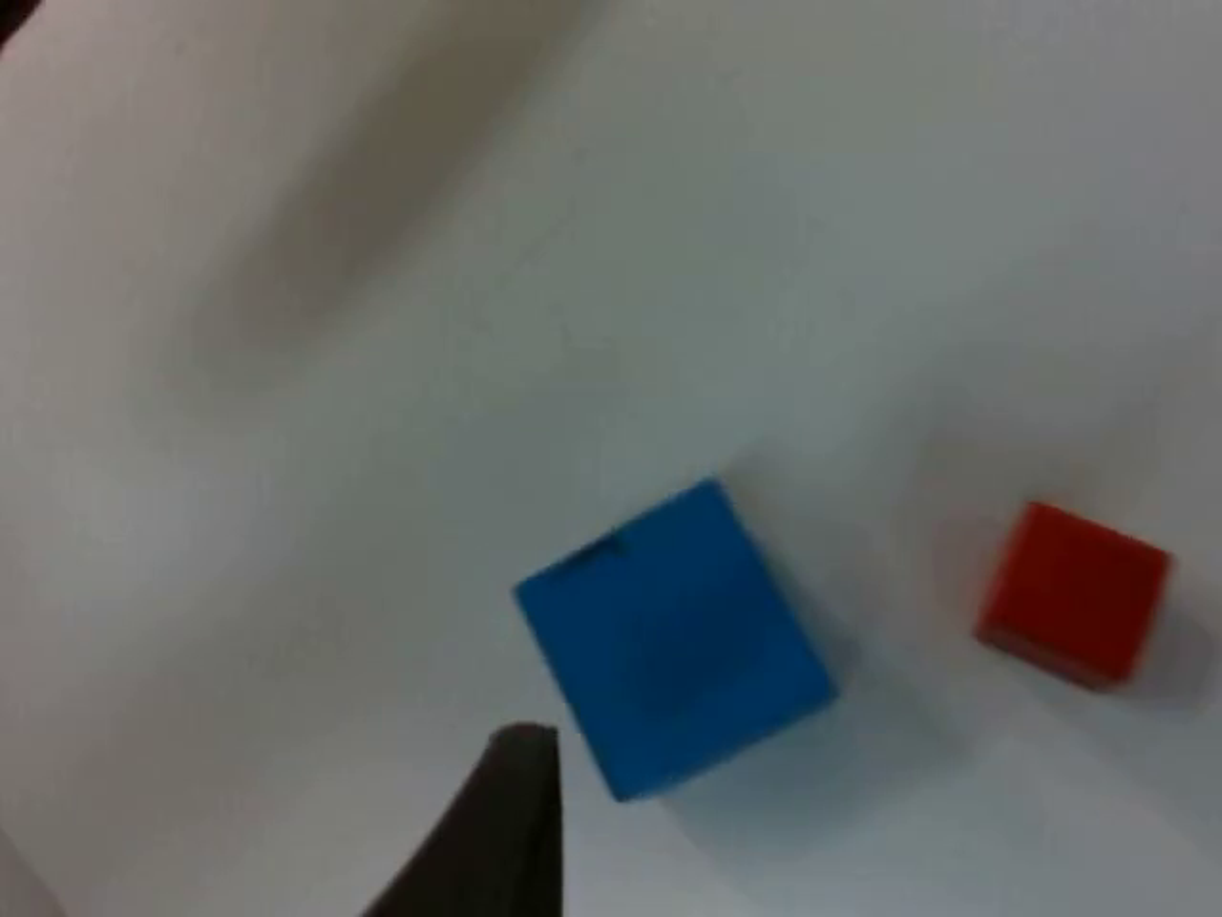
### is the big blue cube near (673,637) thinner than 0.1 m across
Format: JSON
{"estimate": true}

### Roughly how far is the red cube near (1072,591) from the big blue cube near (673,637) in the actual scene, in meters? Format: JSON
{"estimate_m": 0.081}

